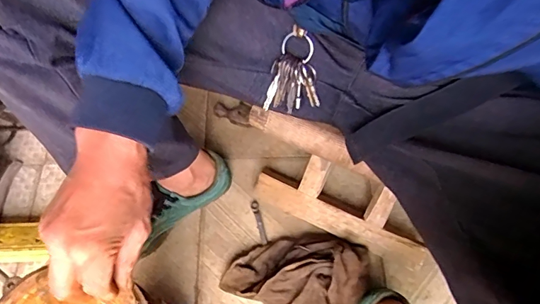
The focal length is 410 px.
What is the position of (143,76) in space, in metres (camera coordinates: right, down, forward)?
(-0.102, -0.061, 0.331)

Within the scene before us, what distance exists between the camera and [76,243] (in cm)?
29.5

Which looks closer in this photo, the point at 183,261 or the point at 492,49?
the point at 492,49

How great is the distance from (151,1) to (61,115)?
22.6 cm

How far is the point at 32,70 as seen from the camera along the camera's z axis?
0.410m

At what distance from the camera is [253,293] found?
618mm

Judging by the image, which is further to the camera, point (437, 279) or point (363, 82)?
point (437, 279)

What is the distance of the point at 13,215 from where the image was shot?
707 mm

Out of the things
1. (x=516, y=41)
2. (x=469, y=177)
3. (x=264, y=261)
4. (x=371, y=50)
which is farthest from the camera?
(x=264, y=261)

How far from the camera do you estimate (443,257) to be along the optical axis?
0.345 metres

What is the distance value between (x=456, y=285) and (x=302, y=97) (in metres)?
0.236

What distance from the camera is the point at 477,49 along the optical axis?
8.72 inches

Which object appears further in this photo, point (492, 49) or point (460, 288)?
point (460, 288)

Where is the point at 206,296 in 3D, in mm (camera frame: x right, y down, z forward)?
(-100, 226, 649)

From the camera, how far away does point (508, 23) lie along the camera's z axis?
0.677ft

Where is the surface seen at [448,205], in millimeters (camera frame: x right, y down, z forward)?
(153, 45, 358)

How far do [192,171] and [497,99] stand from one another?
0.410 metres

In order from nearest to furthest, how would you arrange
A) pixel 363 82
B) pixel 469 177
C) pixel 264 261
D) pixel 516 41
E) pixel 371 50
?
pixel 516 41 → pixel 371 50 → pixel 469 177 → pixel 363 82 → pixel 264 261

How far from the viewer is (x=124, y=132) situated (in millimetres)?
322

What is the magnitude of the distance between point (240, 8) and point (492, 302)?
1.157 ft

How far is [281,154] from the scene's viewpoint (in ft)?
2.525

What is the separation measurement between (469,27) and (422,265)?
0.523m

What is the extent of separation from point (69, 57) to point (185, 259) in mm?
386
